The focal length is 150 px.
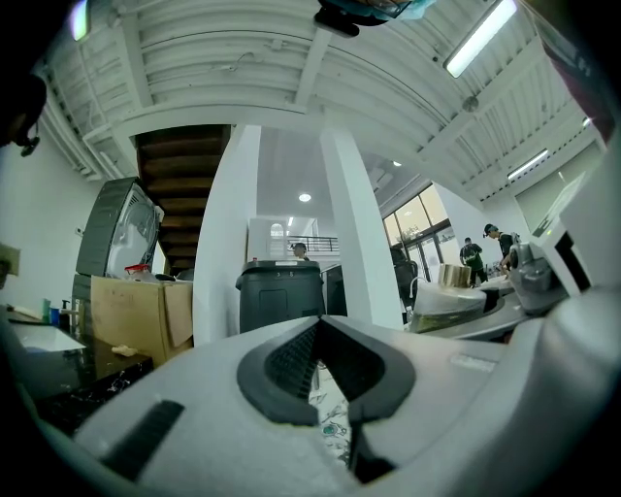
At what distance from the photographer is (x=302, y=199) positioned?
548.6 centimetres

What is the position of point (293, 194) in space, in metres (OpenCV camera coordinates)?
(-0.788, -2.004, 5.272)

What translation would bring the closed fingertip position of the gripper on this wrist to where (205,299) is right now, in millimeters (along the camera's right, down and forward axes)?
(-558, 205, 509)

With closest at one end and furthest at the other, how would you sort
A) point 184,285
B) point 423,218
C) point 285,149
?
point 184,285
point 285,149
point 423,218

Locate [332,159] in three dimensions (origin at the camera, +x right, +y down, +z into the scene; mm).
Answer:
(136, -685, 1033)

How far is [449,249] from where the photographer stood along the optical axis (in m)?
4.225

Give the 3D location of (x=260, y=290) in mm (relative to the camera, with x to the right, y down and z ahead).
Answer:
(-312, 246, 803)

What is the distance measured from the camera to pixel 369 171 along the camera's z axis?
4469 millimetres

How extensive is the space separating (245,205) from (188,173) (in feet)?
2.730

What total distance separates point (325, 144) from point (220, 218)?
42.04 inches

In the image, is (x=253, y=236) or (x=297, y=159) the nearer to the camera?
(x=253, y=236)

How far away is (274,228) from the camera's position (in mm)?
1989

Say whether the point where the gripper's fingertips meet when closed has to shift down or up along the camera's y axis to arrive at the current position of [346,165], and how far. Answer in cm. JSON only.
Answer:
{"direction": "up", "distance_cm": 61.4}

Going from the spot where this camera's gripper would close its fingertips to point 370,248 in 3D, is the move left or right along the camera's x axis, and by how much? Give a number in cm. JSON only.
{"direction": "right", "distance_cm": 28.2}

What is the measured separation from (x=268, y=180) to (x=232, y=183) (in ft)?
13.592

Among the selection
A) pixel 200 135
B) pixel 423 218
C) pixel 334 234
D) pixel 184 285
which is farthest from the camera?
pixel 334 234

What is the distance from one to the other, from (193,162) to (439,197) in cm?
670.6

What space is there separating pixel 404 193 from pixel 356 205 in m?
5.898

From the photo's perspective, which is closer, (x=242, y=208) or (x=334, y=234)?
(x=242, y=208)

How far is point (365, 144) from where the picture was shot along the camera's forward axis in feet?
4.585

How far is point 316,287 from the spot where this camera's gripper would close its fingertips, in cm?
86.6

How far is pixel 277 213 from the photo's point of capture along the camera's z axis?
592.7cm

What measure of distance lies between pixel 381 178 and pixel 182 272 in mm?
5852

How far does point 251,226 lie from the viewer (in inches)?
73.90

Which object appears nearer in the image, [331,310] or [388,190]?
[331,310]

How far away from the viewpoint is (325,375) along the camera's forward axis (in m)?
0.456

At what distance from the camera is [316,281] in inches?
38.18
